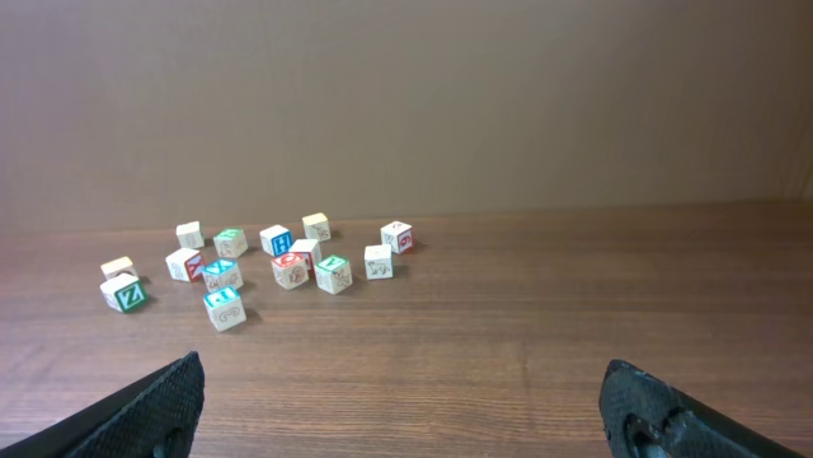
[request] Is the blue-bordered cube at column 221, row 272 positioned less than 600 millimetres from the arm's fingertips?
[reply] yes
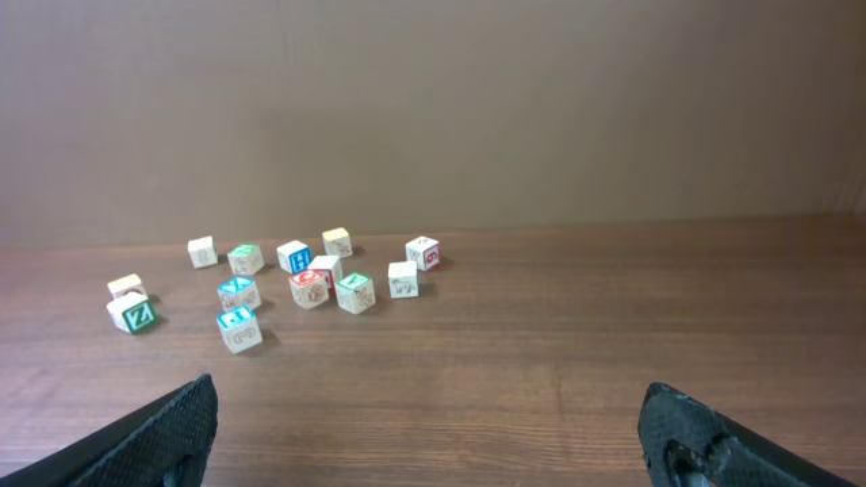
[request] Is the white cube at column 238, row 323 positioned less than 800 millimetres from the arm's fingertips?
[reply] yes
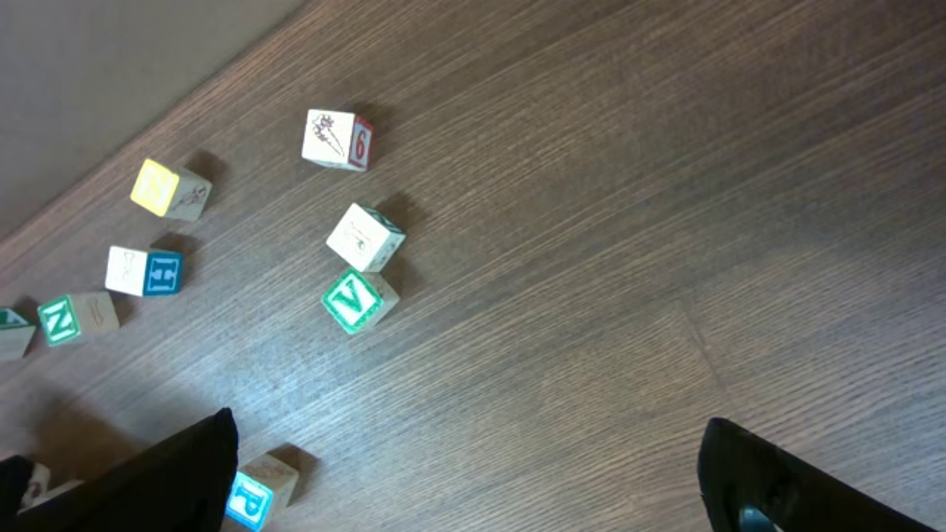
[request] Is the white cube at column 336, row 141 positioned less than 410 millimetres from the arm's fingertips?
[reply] yes
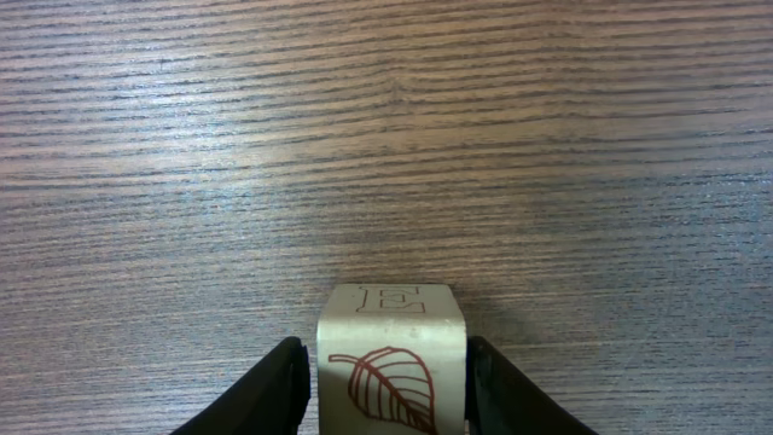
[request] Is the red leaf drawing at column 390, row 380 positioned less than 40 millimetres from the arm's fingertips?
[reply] yes
